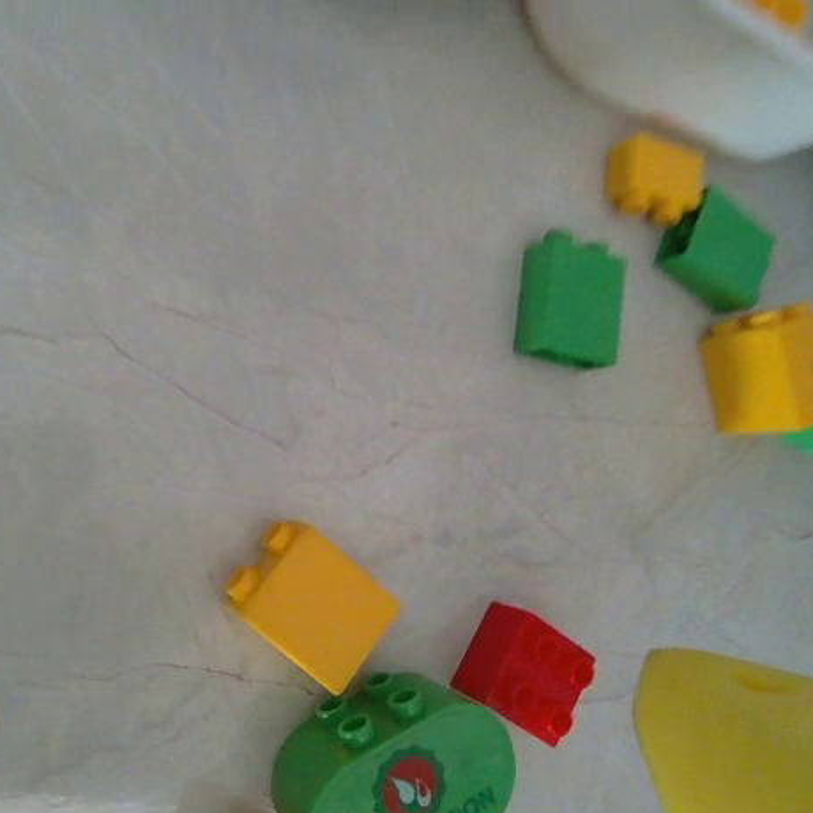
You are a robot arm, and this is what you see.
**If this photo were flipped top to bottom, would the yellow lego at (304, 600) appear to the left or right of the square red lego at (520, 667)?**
left

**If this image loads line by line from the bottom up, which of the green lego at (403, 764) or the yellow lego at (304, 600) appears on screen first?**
the green lego

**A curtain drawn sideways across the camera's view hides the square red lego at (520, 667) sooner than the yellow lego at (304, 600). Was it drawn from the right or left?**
right

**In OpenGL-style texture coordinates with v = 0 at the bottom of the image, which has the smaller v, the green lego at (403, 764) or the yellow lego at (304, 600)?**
the green lego

